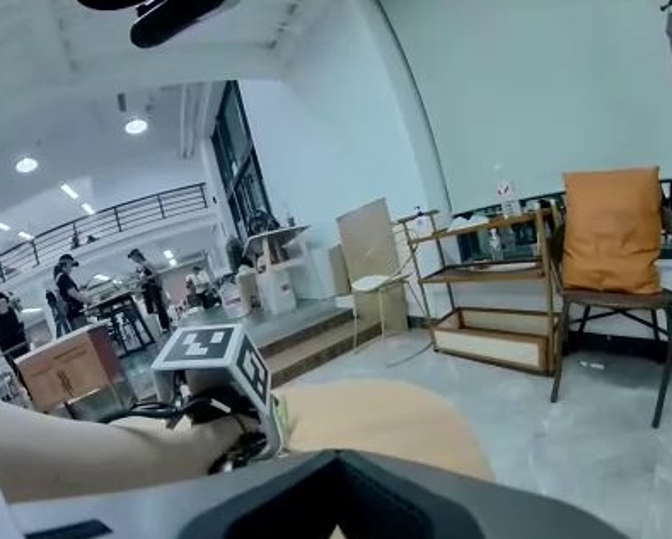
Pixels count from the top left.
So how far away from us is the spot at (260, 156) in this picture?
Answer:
around 348 cm
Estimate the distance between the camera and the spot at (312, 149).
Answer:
around 242 cm
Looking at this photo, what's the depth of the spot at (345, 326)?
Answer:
around 206 cm
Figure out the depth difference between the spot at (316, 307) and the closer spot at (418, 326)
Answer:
around 60 cm
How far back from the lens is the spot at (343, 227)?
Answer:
around 228 cm
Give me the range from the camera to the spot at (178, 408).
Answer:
around 15 cm
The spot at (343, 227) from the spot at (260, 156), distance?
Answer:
around 204 cm
